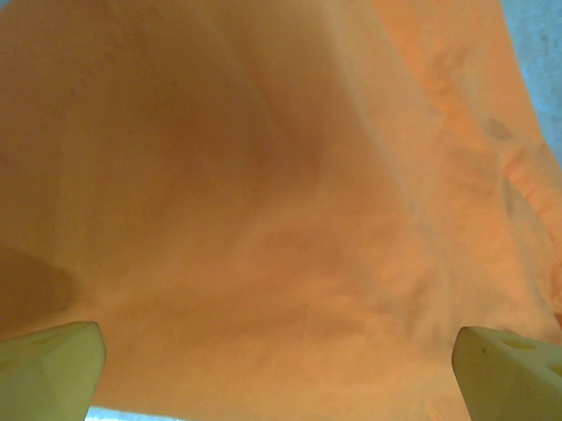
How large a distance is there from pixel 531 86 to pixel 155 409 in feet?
1.282

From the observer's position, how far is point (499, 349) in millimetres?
77

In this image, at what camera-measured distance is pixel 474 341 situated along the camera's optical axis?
8.6cm

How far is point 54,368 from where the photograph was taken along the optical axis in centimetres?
7.4

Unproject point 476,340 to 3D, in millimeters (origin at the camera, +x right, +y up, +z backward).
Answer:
(47, -32, -85)

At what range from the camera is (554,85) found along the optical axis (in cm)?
35.9

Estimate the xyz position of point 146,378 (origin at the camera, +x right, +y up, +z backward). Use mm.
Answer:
(-44, -55, -112)

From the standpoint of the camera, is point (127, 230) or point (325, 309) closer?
point (127, 230)

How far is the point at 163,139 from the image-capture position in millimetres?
112

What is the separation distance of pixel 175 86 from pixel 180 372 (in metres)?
0.094

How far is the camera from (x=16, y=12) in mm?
98

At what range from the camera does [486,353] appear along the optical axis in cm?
8.1

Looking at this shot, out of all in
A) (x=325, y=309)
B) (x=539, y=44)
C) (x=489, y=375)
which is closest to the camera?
(x=489, y=375)

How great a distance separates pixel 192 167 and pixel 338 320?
85 mm

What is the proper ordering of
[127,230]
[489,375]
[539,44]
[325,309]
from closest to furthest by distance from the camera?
[489,375] → [127,230] → [325,309] → [539,44]

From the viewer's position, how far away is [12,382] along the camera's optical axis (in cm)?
6.3

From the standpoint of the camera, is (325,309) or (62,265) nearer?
(62,265)

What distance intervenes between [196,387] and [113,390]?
0.026m

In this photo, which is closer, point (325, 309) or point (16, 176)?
point (16, 176)

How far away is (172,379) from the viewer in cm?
11.5

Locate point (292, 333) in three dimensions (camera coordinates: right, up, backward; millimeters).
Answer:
(4, -48, -136)

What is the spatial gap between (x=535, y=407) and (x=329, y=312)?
82mm

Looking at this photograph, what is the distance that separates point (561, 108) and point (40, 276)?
479 mm
